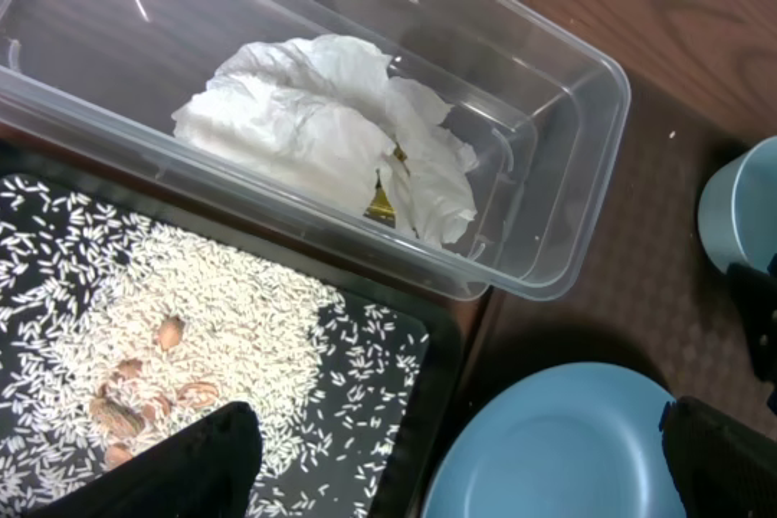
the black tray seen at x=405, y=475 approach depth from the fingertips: 129 mm
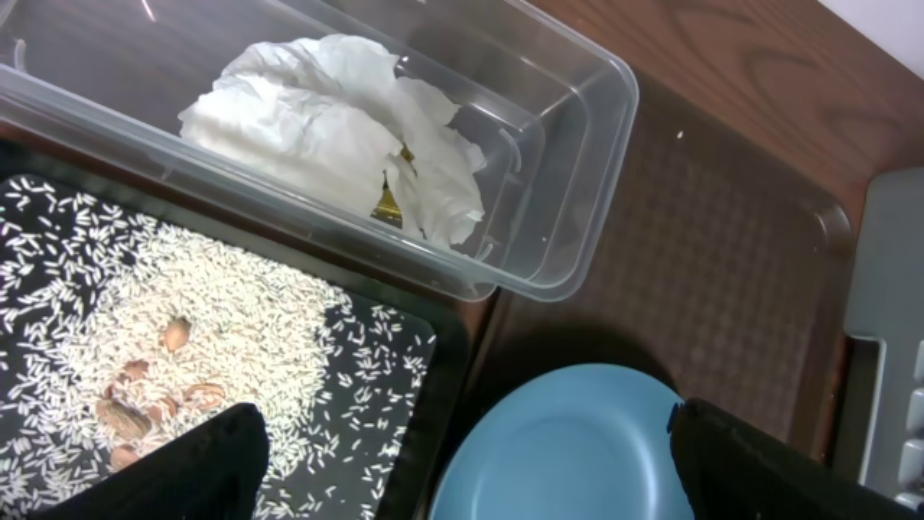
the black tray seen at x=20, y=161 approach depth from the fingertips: 166 mm
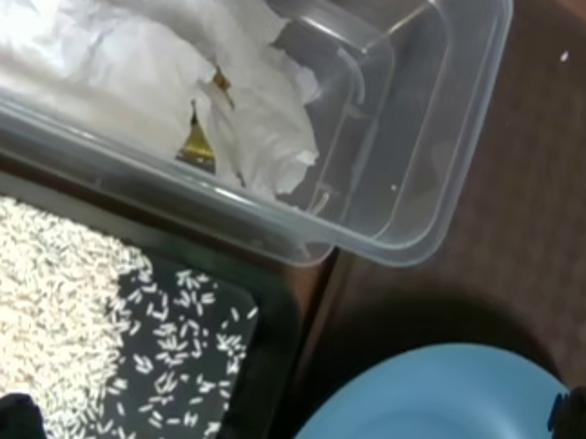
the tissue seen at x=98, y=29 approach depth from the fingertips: 158 mm
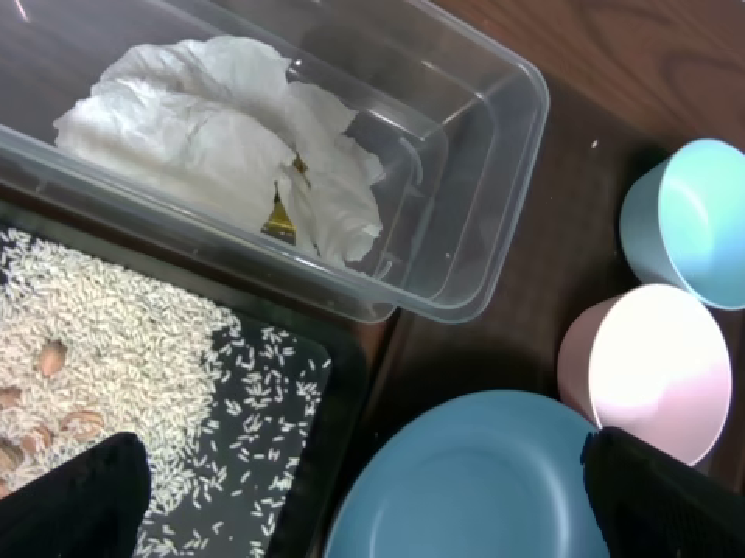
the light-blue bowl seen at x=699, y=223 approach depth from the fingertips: 301 mm
